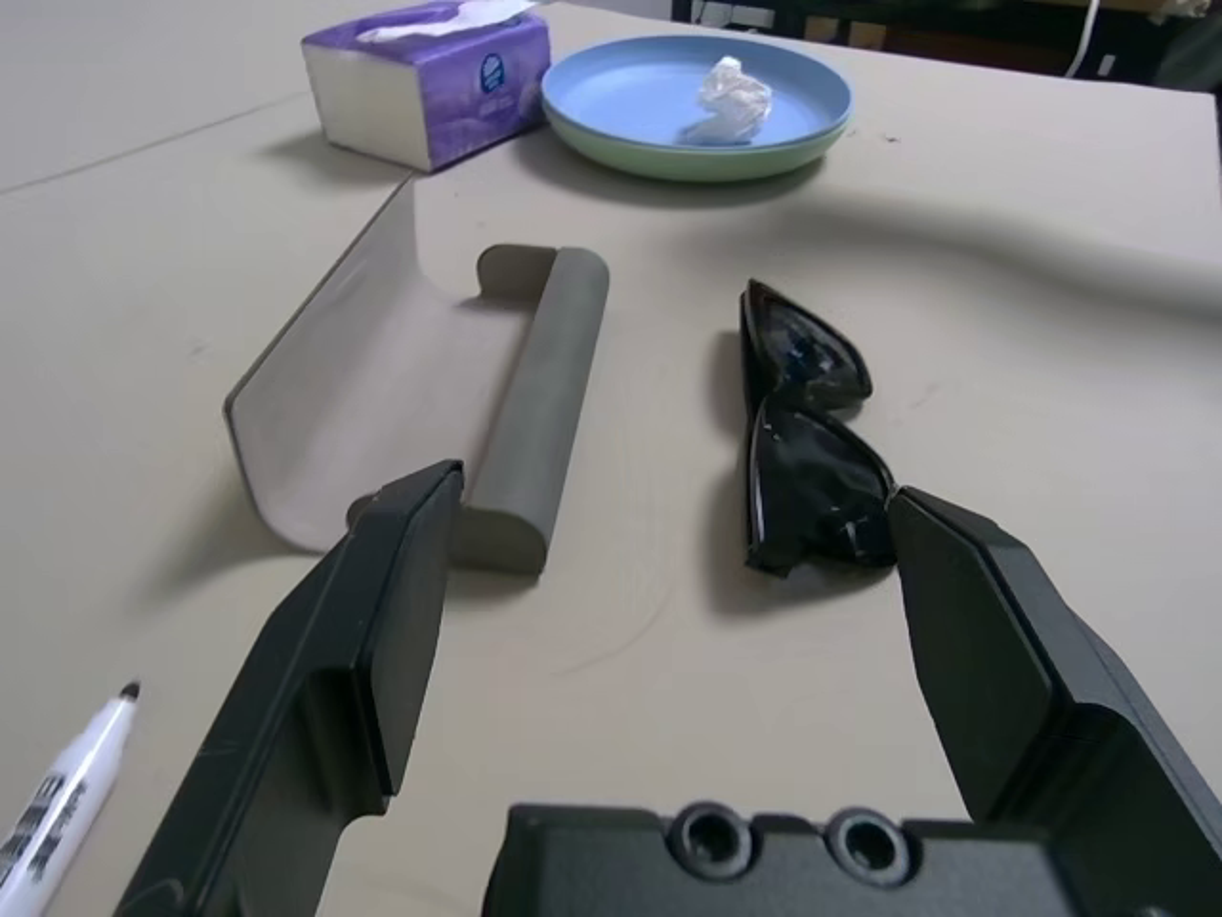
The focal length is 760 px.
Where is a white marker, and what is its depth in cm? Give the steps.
Position in the image: (67, 801)
Edge pixels: (40, 783), (96, 813)
Size in pixels = sqrt((96 - 40)**2 + (813 - 783)**2) = 64 px
Real size ~ 1.3 cm
Distance = focal length * real size / size in pixels = 760 * 1.3 / 64 = 15.4 cm
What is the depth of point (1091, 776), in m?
0.080
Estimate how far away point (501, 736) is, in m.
0.191
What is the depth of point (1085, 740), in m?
0.079
